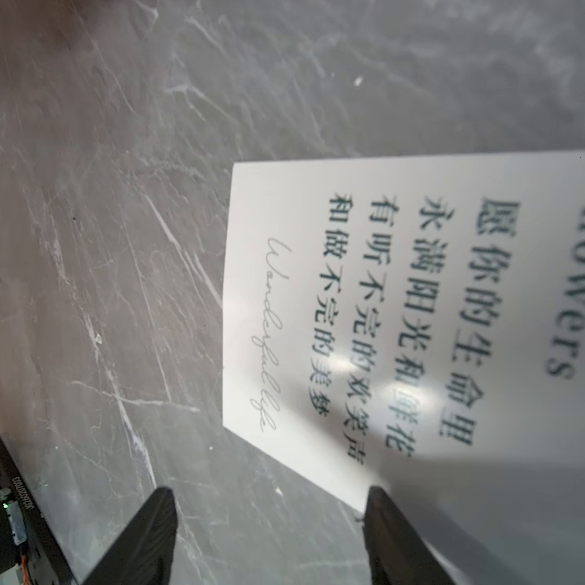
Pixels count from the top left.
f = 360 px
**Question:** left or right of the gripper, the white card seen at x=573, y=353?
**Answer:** Confirmed: right.

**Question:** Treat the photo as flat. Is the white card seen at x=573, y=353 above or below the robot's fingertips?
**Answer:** The white card seen at x=573, y=353 appears above the robot's fingertips in the photo.

